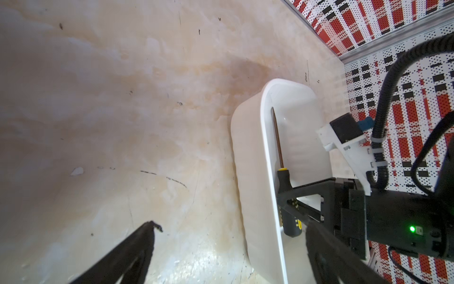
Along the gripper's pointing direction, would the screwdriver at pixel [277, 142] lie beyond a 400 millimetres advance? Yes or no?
No.
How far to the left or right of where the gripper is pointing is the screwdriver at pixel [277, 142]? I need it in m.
0.092 metres right.
